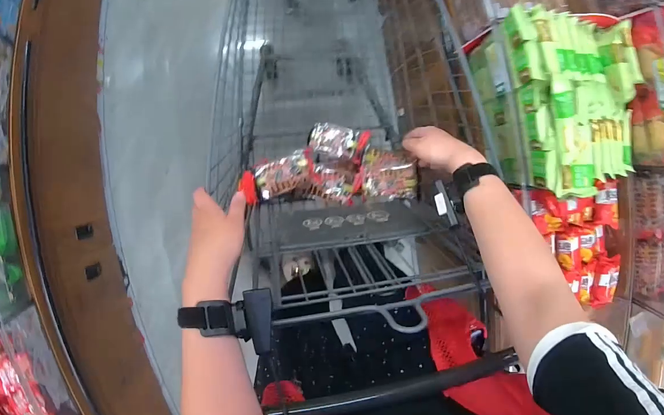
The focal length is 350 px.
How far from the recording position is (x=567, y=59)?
472 mm

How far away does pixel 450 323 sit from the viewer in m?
0.529

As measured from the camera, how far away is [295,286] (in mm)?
1248

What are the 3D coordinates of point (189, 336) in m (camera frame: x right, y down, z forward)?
(-0.142, 0.125, 0.312)

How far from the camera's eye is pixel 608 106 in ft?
1.607

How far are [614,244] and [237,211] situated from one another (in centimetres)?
78.7

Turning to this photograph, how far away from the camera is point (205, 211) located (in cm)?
41.7

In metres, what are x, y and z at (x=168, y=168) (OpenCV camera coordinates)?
(-0.623, -0.145, 1.238)

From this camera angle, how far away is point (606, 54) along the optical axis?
46.4 cm

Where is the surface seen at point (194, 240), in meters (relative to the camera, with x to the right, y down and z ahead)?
(-0.161, 0.038, 0.390)

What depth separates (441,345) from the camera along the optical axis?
48.3cm

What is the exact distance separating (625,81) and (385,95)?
38.45 inches

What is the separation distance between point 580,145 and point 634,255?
0.341 meters

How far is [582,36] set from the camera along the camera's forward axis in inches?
18.92

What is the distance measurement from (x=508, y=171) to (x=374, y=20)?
1.071m

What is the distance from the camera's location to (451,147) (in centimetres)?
47.1
